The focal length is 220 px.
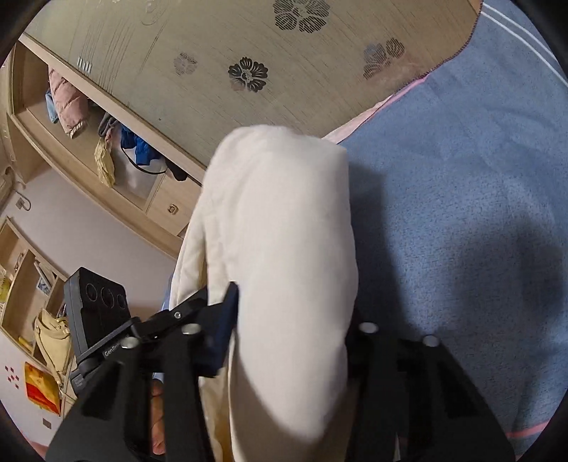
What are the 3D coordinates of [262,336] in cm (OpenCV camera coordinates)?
(-0.8, 4.2, 8.1)

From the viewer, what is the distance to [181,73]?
0.33 meters

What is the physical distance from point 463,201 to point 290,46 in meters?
0.36

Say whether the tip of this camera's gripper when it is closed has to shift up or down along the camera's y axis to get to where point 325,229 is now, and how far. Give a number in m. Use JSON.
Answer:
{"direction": "up", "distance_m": 0.038}

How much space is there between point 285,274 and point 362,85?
15.26 inches

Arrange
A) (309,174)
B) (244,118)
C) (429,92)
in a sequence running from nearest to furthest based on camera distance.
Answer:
(309,174)
(429,92)
(244,118)

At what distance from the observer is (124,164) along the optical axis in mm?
655

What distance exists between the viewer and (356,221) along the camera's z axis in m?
0.17

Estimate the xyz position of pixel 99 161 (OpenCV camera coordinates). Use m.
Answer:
(-0.693, -0.272, 0.584)

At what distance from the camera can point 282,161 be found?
0.11 m

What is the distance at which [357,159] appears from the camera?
8.51 inches

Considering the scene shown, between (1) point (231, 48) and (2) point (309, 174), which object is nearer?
(2) point (309, 174)

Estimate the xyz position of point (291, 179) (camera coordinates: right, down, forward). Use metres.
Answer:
(0.005, -0.025, 0.103)

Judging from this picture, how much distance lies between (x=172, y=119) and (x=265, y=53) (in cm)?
27.0

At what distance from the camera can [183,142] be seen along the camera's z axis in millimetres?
474

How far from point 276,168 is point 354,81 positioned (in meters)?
0.34

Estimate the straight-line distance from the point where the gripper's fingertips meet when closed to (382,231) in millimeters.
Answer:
77

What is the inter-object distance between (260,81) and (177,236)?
2.737 feet

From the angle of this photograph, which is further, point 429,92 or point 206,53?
point 206,53

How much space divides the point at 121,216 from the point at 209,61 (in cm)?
81.8

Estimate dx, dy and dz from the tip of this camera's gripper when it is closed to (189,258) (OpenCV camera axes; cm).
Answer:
(-6.3, -1.9, 0.9)

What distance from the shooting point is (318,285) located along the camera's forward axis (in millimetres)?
82

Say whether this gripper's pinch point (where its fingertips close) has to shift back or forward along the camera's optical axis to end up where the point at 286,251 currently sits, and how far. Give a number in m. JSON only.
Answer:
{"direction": "back", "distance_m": 0.038}

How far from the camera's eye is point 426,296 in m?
0.09

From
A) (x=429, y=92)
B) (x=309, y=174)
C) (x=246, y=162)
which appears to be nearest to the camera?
(x=309, y=174)

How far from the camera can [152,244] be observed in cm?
89.5

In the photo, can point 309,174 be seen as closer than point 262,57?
Yes
